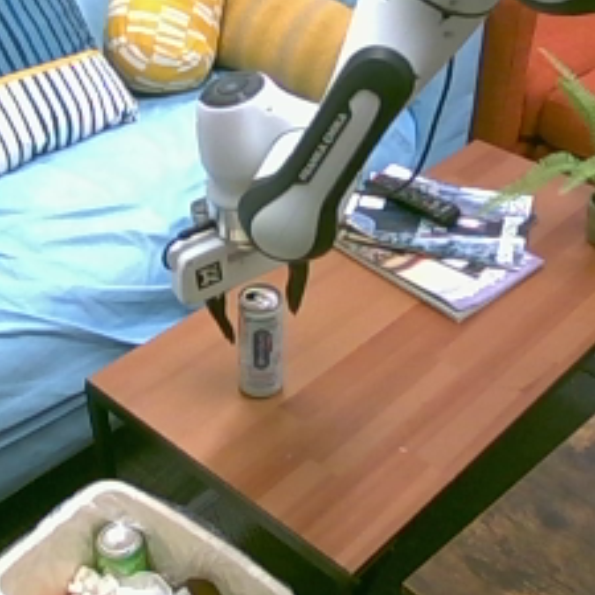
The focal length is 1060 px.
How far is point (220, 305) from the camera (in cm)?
122.5
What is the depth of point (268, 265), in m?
1.21
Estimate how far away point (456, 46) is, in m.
0.90
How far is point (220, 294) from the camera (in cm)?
121.4
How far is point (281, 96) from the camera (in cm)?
105.8
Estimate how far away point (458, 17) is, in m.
0.87
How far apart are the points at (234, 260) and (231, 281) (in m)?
0.03
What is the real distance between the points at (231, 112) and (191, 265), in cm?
19.7
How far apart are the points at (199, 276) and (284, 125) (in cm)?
21.4
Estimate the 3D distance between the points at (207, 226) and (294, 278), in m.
0.16
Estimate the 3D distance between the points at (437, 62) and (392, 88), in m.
0.05
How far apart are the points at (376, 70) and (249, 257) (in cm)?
36.4
